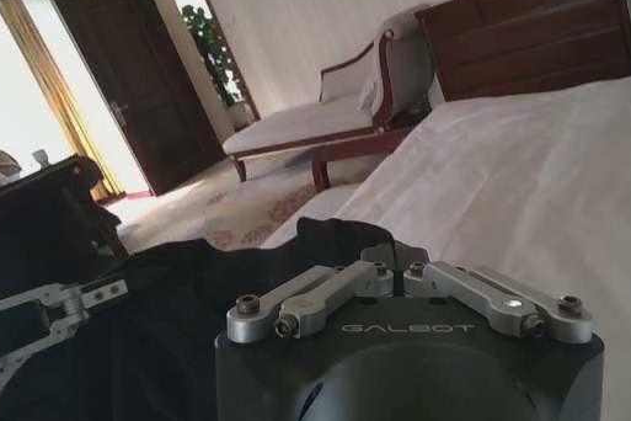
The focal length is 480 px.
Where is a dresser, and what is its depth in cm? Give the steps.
Pixel: (544, 25)
Edges: (431, 48), (626, 7)
Size in the image = sqrt((626 - 431)^2 + (48 - 7)^2) = 199 px
True size ≈ 110.9 cm
Distance = focal length * true size / size in the image = 480 * 110.9 / 199 = 267.5 cm
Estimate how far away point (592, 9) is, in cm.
256.7
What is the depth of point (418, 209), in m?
0.967
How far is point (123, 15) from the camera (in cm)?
457.4
